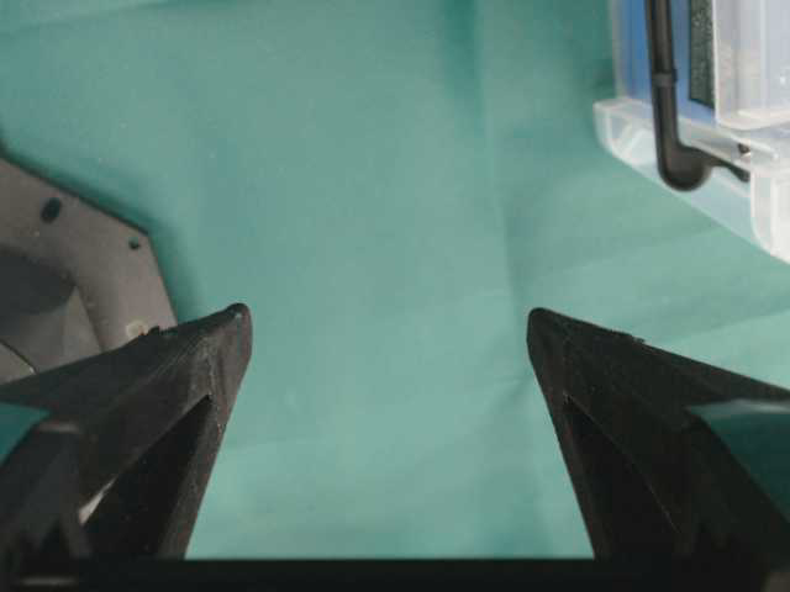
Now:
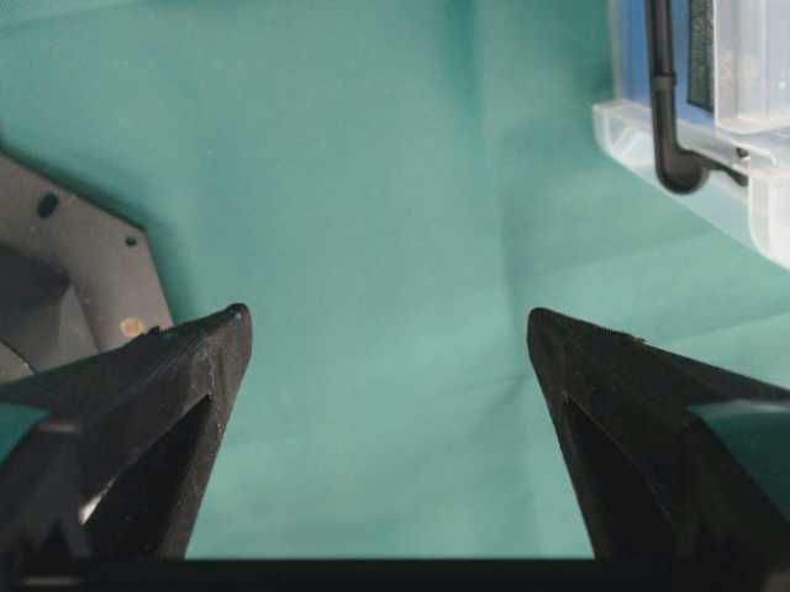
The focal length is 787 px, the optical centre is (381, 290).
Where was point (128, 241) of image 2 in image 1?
[132, 244]
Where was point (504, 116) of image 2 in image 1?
[505, 115]
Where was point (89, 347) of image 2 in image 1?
[93, 349]
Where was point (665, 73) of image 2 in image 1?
[666, 70]
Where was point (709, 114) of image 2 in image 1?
[709, 110]
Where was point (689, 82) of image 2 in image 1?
[690, 78]
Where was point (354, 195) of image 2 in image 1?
[356, 196]
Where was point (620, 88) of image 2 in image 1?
[621, 86]
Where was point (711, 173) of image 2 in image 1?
[713, 169]
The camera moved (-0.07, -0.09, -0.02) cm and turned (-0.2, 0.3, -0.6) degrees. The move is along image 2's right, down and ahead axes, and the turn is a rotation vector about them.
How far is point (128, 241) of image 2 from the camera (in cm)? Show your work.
Same point in image 1: (132, 244)
Lens distortion: small
Corrected for the turn = (132, 244) rotated by (0.2, -0.3, 0.6) degrees = (128, 239)
Parallax in y = 239 - 241 = -2 px, too small to triangulate
Depth by eye ≈ 38.5 cm
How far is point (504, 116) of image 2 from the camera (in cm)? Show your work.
Same point in image 1: (505, 115)
Lens distortion: small
Corrected for the turn = (505, 115) rotated by (0.2, -0.3, 0.6) degrees = (503, 114)
Parallax in y = 114 - 116 = -2 px, too small to triangulate
Depth by eye ≈ 40.4 cm
